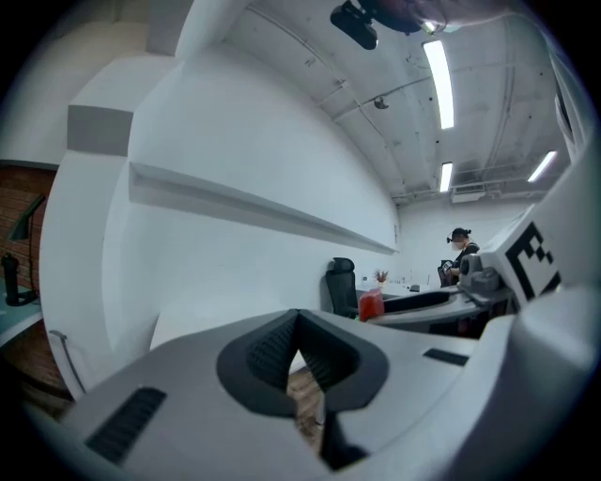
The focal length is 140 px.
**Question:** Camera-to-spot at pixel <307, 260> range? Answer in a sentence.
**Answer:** The spot at pixel <307, 260> is at a depth of 4.3 ft.

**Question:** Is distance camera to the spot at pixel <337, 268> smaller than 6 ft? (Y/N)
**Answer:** Y.

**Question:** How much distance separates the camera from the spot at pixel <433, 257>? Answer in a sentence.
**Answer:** The range from the camera to the spot at pixel <433, 257> is 12.2 ft.

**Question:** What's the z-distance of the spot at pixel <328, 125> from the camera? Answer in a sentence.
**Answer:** From the lens, the spot at pixel <328, 125> is about 5.2 ft away.

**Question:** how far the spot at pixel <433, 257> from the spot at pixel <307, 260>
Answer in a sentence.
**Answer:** The segment joining the spot at pixel <433, 257> and the spot at pixel <307, 260> has a length of 16.5 ft.

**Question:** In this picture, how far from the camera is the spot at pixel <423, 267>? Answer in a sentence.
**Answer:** The spot at pixel <423, 267> appears at a camera distance of 12.9 ft.

